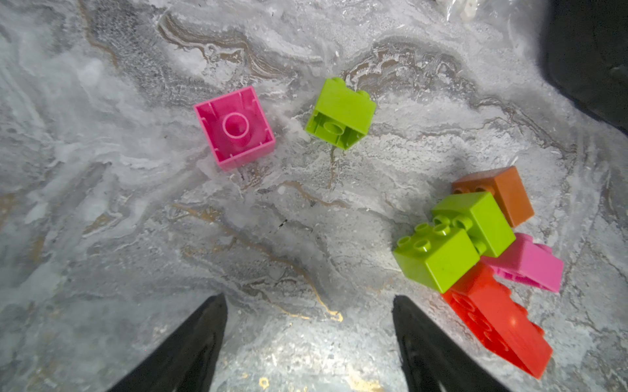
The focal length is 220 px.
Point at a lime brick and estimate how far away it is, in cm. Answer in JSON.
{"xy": [437, 255], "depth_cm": 11.9}
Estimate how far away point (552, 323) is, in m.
0.169
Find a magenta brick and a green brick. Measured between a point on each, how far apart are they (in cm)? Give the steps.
Magenta brick: pixel (526, 264), depth ≈ 13.2 cm
Green brick: pixel (339, 123), depth ≈ 12.3 cm
Gap in the image plane ≈ 13.8 cm
Depth gap = 13.2 - 12.3 = 0.9 cm
Total distance = sqrt(gap in the image plane^2 + depth gap^2) = sqrt(13.8^2 + 0.9^2) = 13.8 cm
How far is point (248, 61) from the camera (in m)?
0.143
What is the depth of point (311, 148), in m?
0.145
